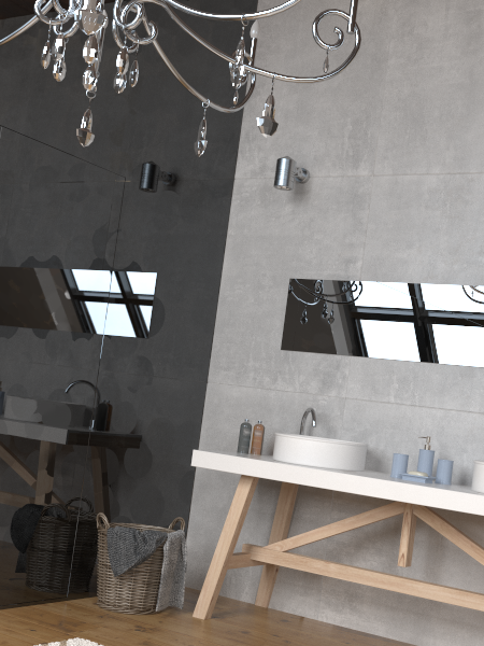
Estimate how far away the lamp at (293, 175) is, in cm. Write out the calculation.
Opposite edges: (274, 175), (309, 176)
Physical size: about 18.2 cm
Apparent size = sqrt((309 - 274)^2 + (176 - 175)^2) = 35 px
Focal length: about 950 px
Distance from the camera = focal length * physical size / apparent size = 950 * 18.2 / 35 = 494.0 cm
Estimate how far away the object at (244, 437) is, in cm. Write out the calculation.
Opposite edges: (247, 419), (242, 454)
Physical size: about 17.6 cm
Apparent size = sqrt((247 - 242)^2 + (454 - 419)^2) = 35 px
Distance from the camera = focal length * physical size / apparent size = 950 * 17.6 / 35 = 477.7 cm
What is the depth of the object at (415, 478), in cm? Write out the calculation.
Opposite edges: (399, 476), (436, 480)
Physical size: about 16.2 cm
Apparent size = sqrt((436 - 399)^2 + (480 - 476)^2) = 37 px
Distance from the camera = focal length * physical size / apparent size = 950 * 16.2 / 37 = 415.9 cm
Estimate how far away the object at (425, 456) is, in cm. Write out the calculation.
Opposite edges: (427, 435), (425, 475)
Physical size: about 18.1 cm
Apparent size = sqrt((427 - 425)^2 + (475 - 435)^2) = 40 px
Distance from the camera = focal length * physical size / apparent size = 950 * 18.1 / 40 = 429.9 cm
